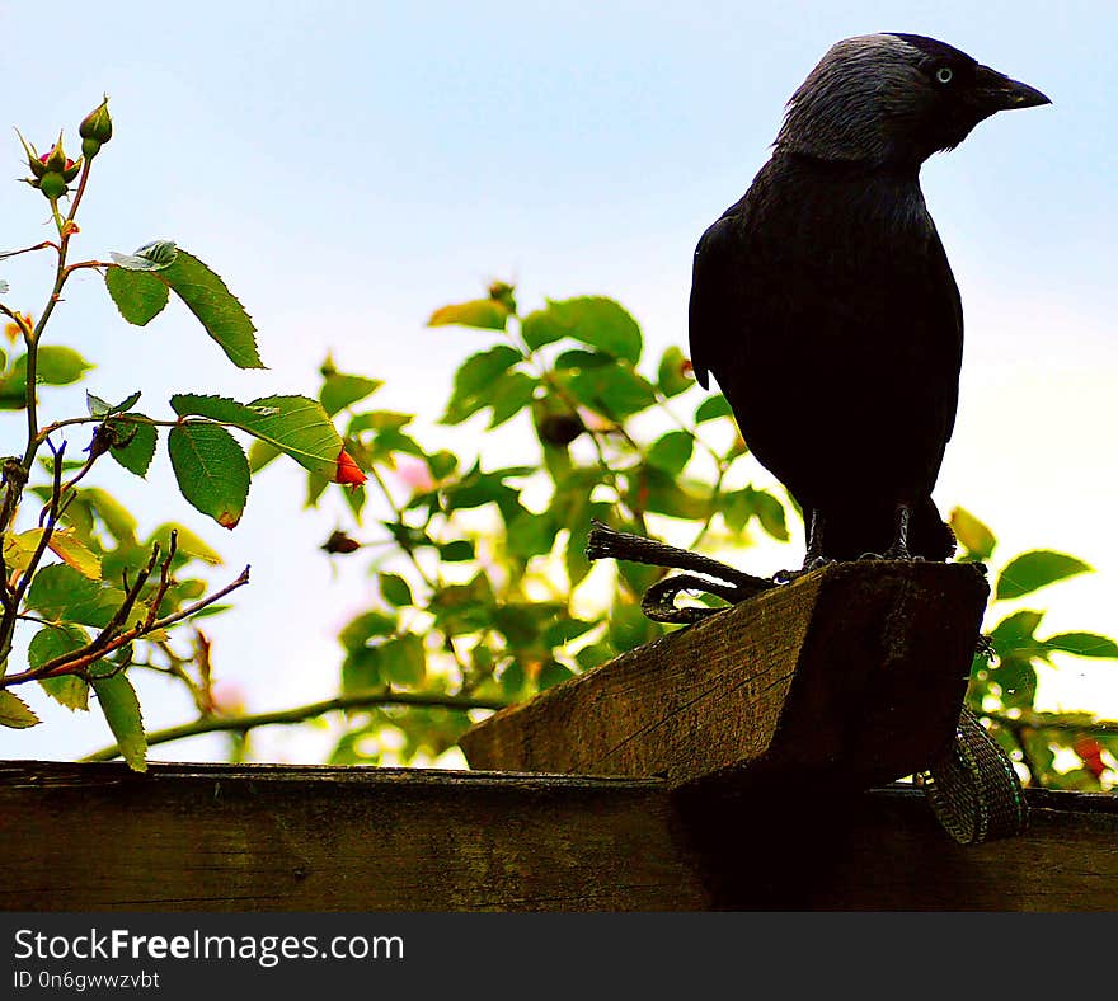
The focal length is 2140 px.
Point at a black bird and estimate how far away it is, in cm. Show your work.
Position in the image: (850, 294)
Edge pixels: (816, 564), (873, 34)
Span in the image = √((873 - 816)² + (564 - 34)²) = 533 px
Real span ≈ 29.4 cm
Depth = focal length · real span / span in the image = 2140 · 29.4 / 533 = 118.0 cm
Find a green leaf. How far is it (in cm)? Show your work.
Position in the image: (276, 426)
Edge pixels: (172, 396), (341, 447)
Span in the image = √((341 - 172)² + (447 - 396)²) = 177 px
Real span ≈ 6.5 cm
Depth = focal length · real span / span in the image = 2140 · 6.5 / 177 = 78.6 cm
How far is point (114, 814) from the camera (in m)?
0.814
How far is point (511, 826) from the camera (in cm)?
86.3
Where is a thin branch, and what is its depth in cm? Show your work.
Position in the image: (308, 712)
Edge pixels: (87, 757), (506, 704)
Span in the image = √((506 - 87)² + (757 - 704)²) = 422 px
Real span ≈ 23.9 cm
Depth = focal length · real span / span in the image = 2140 · 23.9 / 422 = 121.2 cm
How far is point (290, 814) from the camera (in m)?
0.836
